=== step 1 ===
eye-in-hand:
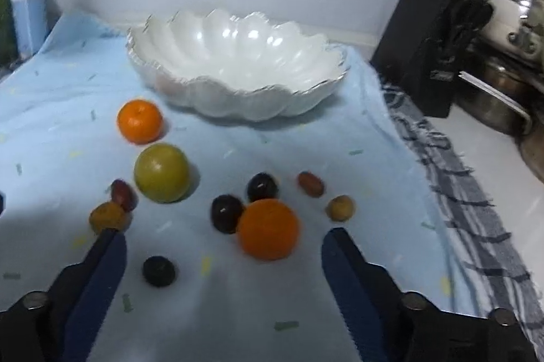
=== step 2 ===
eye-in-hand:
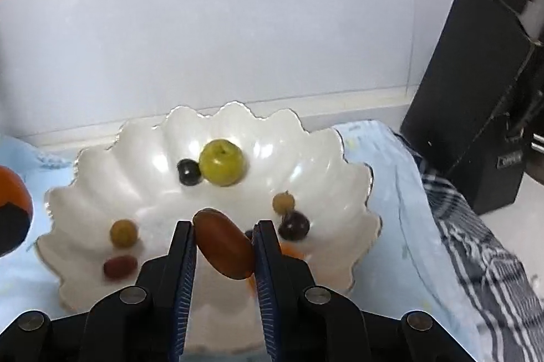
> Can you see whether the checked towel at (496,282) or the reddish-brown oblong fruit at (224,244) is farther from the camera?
the checked towel
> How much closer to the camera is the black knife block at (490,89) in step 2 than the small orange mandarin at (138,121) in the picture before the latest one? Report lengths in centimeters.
9.4 cm
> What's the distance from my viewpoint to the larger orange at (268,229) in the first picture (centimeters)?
about 22.7 cm
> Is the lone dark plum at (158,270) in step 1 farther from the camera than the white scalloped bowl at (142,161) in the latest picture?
no
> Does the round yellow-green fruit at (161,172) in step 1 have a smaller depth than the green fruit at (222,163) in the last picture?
yes
